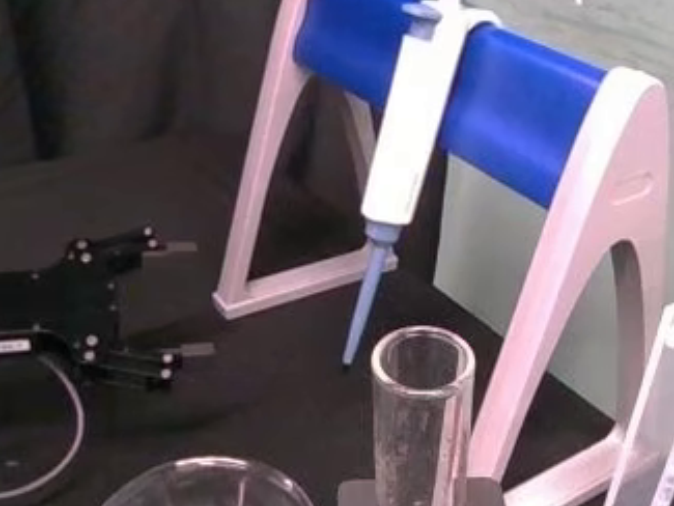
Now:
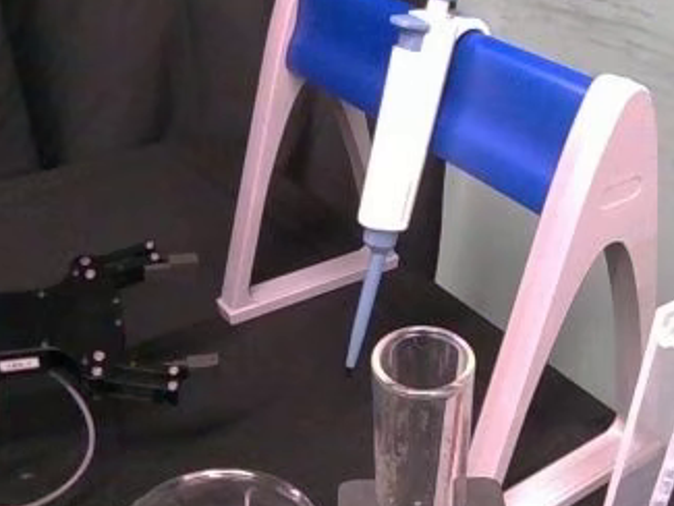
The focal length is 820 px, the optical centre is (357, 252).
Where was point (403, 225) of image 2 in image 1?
[407, 218]
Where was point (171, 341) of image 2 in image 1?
[165, 332]
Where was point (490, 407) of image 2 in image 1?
[490, 407]
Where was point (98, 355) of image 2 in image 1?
[91, 340]
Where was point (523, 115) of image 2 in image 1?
[534, 107]
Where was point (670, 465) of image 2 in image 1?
[672, 471]
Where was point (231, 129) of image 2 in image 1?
[232, 127]
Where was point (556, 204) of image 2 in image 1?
[565, 198]
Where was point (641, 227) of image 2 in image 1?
[650, 225]
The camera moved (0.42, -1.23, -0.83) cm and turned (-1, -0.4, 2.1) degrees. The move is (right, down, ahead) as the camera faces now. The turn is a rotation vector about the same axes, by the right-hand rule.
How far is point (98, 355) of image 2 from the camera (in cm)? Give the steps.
In image 1: (91, 340)
Lens distortion: small
Corrected for the turn = (91, 340) rotated by (1, 0.4, -2.1) degrees = (101, 335)
Shift in y = 335 - 355 = -20 px
Pixels from centre = 335 - 252 = 83 px
Depth = (focal length · move down - pixels from centre · move ahead) / shift = (820 · (-1.23) - 83 · (-0.83)) / (-20) = (-1008.6 - (-68.89)) / (-20) = -939.71 / (-20) = 47.0 cm
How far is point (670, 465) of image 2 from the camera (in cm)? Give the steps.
In image 1: (672, 471)
Lens distortion: small
Corrected for the turn = (672, 471) rotated by (1, 0.4, -2.1) degrees = (685, 445)
Shift in y = 445 - 465 = -20 px
Pixels from centre = 445 - 252 = 193 px
Depth = (focal length · move down - pixels from centre · move ahead) / shift = (820 · (-1.23) - 193 · (-0.83)) / (-20) = (-1008.6 - (-160.19)) / (-20) = -848.41 / (-20) = 42.4 cm
